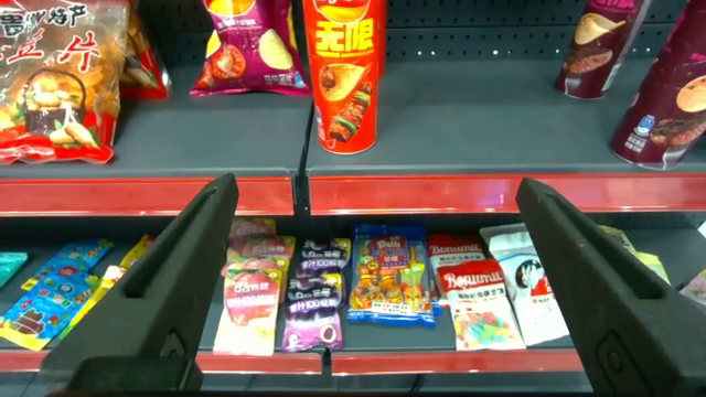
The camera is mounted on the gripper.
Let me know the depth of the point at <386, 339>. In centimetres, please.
approximately 65 cm
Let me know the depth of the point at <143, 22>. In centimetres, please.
approximately 52 cm
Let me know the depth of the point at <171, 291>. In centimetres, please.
approximately 8 cm
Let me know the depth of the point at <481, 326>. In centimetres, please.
approximately 66 cm
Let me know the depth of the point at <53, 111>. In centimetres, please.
approximately 39 cm
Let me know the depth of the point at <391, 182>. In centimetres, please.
approximately 36 cm
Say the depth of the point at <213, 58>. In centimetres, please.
approximately 48 cm
